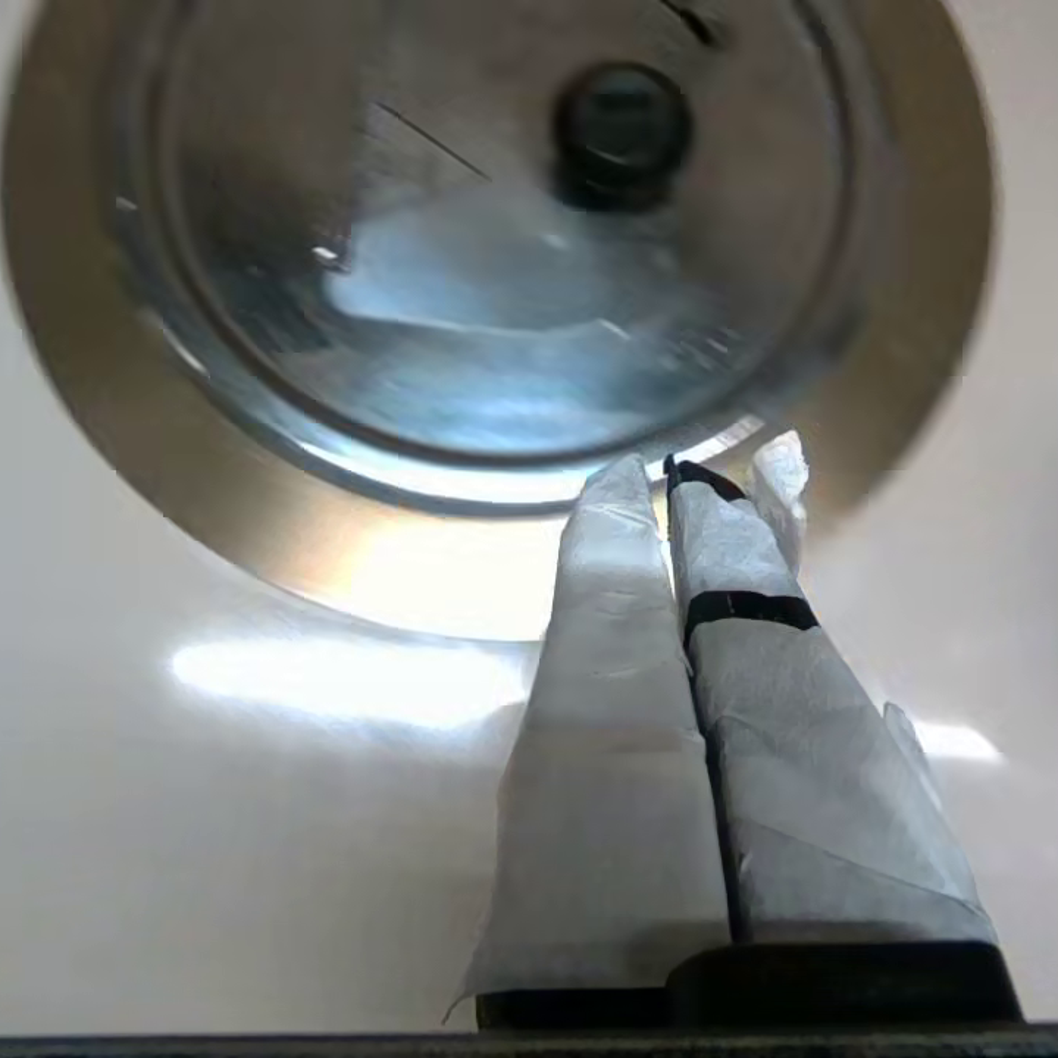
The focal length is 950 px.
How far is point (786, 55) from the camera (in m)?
0.312
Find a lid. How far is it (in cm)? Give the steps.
Position in the image: (491, 218)
Opposite edges: (128, 253), (860, 253)
Span in the image = 860 - 128 = 732 px
True span ~ 22.1 cm
Distance from the camera = focal length * true span / span in the image = 950 * 22.1 / 732 = 28.7 cm
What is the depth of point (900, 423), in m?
0.291
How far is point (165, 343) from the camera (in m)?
0.273
